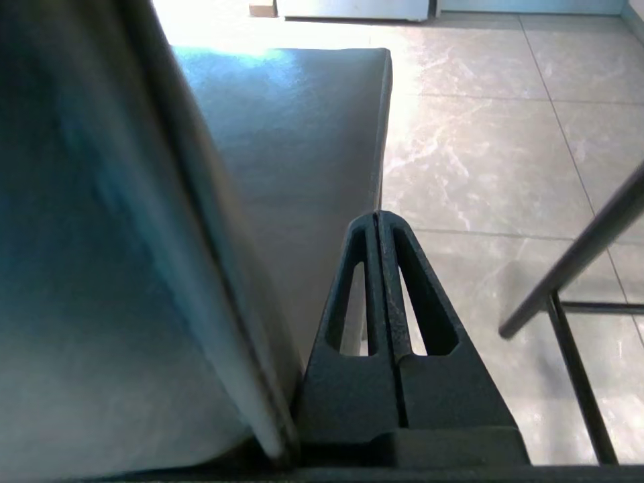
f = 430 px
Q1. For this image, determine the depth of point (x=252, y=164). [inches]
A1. 12 inches

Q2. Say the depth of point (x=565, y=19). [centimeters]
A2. 172 centimeters

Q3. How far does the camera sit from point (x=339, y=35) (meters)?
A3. 1.72 meters

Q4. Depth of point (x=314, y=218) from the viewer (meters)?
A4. 0.27 meters

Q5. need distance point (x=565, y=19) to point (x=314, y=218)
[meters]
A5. 1.98 meters

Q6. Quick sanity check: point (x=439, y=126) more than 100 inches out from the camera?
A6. no

